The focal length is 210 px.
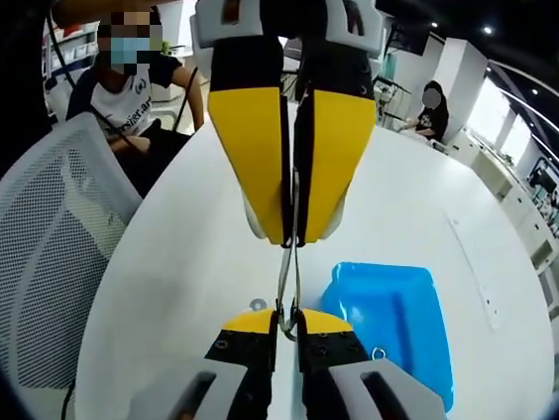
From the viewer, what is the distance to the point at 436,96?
1.452 meters

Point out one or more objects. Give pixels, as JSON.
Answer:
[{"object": "washer", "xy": [258, 305]}]

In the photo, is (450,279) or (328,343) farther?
(450,279)

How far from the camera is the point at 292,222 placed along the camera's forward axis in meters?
0.066

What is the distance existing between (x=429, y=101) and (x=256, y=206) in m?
2.429

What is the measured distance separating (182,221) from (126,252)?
0.085m

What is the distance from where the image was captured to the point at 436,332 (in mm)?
139

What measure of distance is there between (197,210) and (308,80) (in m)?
0.243

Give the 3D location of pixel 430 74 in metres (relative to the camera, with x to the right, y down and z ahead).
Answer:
(3.036, -2.823, 2.775)

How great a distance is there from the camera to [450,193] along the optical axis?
0.445 m

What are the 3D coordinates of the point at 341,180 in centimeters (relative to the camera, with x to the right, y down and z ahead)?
(1.8, -0.9, 6.0)

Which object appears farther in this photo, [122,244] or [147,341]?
[122,244]

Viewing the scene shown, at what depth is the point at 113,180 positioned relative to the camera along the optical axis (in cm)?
21.2

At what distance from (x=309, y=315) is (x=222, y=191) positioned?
24.1 cm

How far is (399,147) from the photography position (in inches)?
22.74

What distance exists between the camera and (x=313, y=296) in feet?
0.676

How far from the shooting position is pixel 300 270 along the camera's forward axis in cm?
22.7
